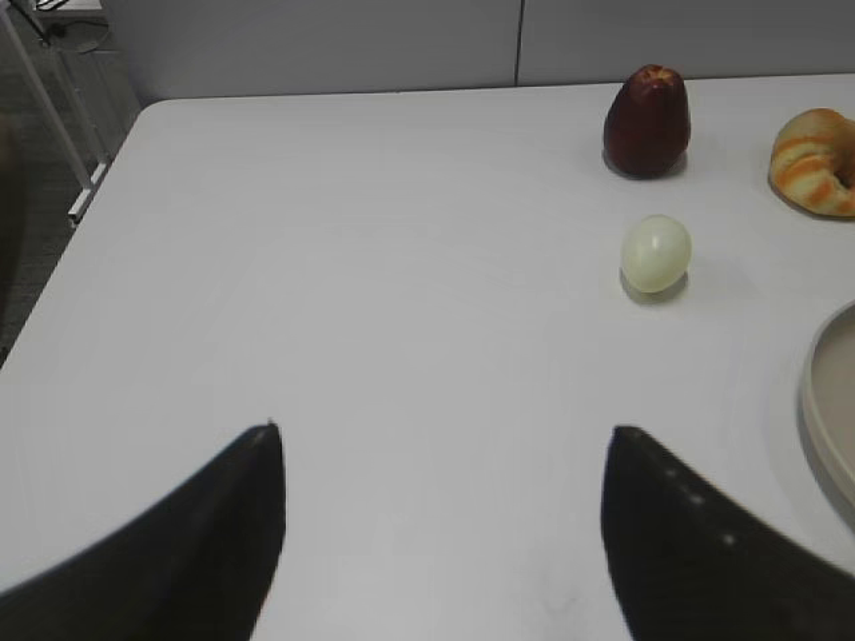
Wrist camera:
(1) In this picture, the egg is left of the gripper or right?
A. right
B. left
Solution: A
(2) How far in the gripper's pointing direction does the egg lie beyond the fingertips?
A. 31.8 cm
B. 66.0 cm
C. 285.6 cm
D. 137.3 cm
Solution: A
